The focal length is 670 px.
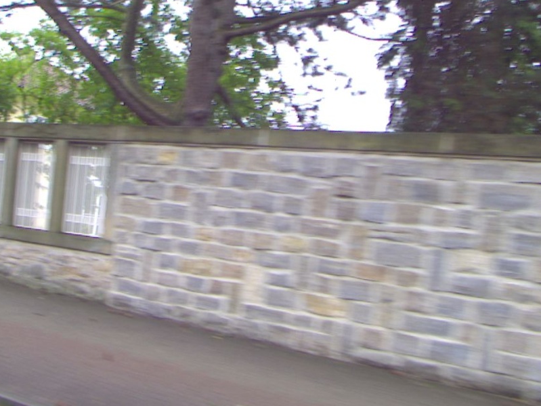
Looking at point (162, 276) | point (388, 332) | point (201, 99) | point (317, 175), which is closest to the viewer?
point (388, 332)

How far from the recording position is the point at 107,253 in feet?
27.8

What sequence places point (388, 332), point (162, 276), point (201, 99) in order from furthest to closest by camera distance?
point (201, 99) > point (162, 276) > point (388, 332)

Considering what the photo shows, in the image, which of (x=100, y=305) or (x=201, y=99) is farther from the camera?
(x=201, y=99)

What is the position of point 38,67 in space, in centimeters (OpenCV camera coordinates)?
(-580, -325, 1637)

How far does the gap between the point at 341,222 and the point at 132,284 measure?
2.82m

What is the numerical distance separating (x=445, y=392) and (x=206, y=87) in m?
5.60

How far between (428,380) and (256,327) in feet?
6.33

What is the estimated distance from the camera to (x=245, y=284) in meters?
7.60

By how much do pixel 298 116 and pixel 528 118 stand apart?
296 inches

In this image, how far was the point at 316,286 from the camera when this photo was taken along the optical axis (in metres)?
7.23

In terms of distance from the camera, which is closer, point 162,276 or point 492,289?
point 492,289

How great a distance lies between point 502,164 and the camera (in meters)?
6.53

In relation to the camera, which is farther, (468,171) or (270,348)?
(270,348)

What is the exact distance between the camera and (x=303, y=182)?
740 centimetres

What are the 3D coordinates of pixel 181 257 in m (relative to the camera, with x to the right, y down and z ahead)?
(-1.08, 0.63, 8.01)

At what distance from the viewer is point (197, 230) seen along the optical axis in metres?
7.93

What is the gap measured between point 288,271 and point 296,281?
14cm

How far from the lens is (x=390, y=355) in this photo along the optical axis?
22.5ft

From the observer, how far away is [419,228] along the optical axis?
22.4 feet

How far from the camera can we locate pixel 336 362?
7047 millimetres

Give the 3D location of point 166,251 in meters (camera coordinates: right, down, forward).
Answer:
(-1.28, 0.56, 8.08)

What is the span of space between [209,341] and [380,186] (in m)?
2.41
